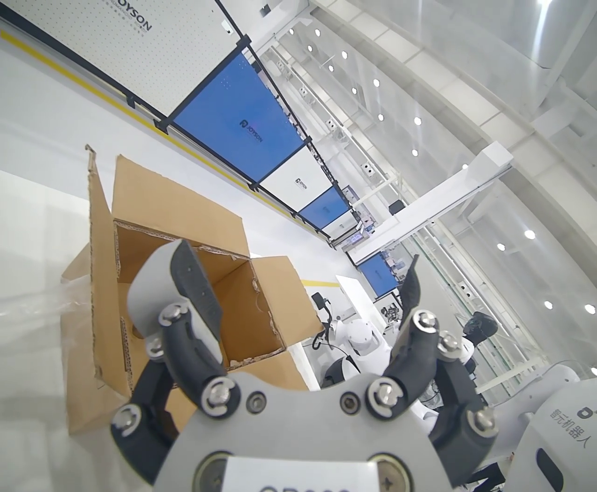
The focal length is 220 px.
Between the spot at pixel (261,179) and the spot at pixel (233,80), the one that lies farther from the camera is the spot at pixel (261,179).
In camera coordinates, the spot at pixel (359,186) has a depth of 8.38 m.
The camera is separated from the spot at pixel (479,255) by 8.09 m.
